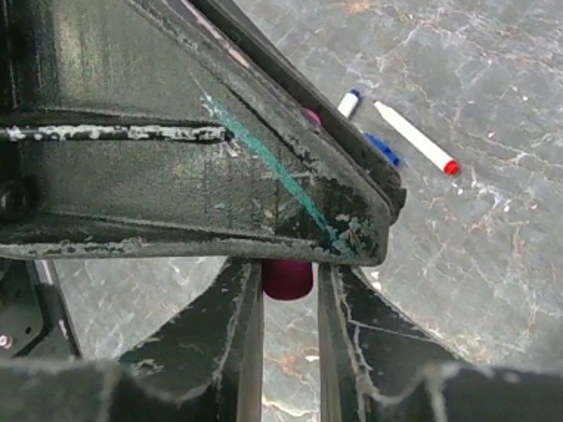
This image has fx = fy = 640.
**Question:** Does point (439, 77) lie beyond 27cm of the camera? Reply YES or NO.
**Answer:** YES

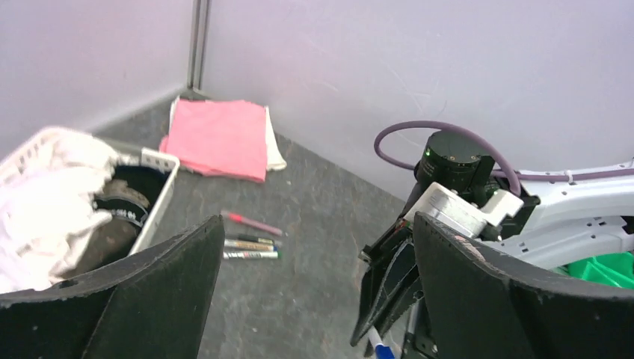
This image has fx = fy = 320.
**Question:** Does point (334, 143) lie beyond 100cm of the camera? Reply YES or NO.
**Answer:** NO

